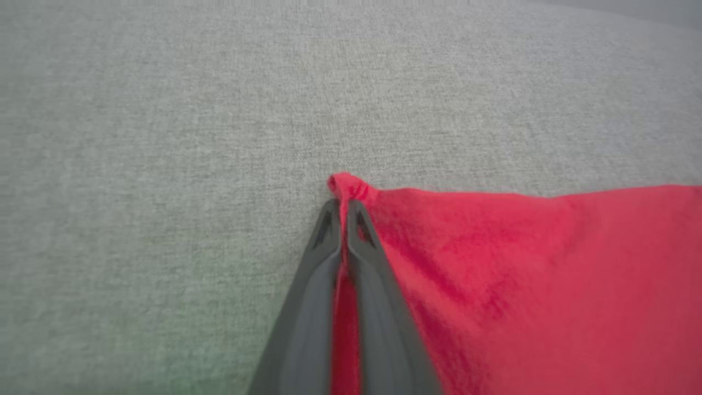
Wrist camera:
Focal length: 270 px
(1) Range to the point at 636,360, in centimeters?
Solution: 9 centimeters
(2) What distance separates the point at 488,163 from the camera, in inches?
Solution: 5 inches
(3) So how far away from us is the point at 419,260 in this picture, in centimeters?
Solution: 10 centimeters
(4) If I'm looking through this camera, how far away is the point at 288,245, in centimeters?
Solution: 10 centimeters
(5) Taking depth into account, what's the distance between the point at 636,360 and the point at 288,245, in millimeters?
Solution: 134 millimeters
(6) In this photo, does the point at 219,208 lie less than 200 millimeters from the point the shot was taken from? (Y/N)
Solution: Y
